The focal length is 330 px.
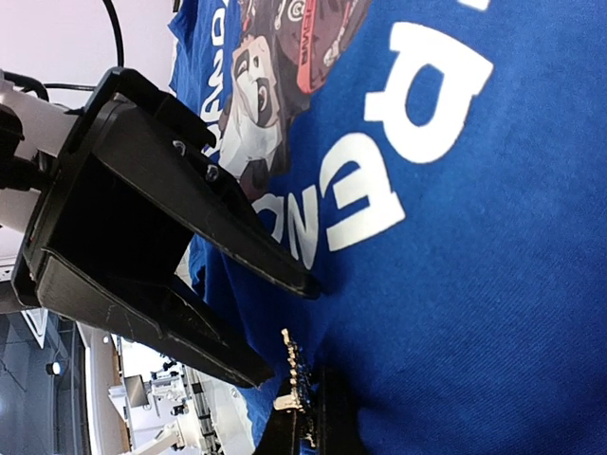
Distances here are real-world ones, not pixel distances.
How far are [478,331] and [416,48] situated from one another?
6.0 centimetres

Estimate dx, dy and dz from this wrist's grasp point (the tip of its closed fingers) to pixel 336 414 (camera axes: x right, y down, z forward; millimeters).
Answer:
(9, -4, -21)

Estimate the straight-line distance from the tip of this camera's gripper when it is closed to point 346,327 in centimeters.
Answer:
2.5

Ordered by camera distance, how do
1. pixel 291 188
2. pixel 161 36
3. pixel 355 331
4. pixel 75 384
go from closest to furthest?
pixel 355 331
pixel 291 188
pixel 161 36
pixel 75 384

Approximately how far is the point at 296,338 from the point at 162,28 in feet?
2.34

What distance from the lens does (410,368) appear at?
71 mm

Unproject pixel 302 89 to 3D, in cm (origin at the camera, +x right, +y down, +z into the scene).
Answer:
(0.2, -4.8, 11.0)

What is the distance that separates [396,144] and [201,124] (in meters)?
0.10

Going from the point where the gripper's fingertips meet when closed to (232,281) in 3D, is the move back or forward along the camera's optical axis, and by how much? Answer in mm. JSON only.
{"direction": "forward", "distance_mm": 75}

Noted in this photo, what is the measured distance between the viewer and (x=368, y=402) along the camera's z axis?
0.09 meters

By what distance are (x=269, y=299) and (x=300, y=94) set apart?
8.4 centimetres

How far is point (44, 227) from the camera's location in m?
0.09

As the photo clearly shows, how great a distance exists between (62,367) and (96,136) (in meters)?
5.55

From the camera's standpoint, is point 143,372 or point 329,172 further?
point 143,372

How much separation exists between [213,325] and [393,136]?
8.5 cm

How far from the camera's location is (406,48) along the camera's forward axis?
0.07 m

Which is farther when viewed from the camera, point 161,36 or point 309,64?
point 161,36

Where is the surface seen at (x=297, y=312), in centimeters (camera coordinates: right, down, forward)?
(0.1, 3.3, 12.1)

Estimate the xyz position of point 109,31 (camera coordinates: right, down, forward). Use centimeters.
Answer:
(-39.2, -40.8, 53.0)

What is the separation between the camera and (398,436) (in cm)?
7.5

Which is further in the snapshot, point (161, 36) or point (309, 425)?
point (161, 36)

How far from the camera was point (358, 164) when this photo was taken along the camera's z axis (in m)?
0.09

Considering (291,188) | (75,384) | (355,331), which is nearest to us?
(355,331)

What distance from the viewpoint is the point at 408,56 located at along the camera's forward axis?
2.54 inches

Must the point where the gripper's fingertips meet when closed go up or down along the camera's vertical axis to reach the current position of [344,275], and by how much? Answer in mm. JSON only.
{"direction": "up", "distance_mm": 37}

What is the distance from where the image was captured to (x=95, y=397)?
369.7cm

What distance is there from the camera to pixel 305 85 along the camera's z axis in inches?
4.22
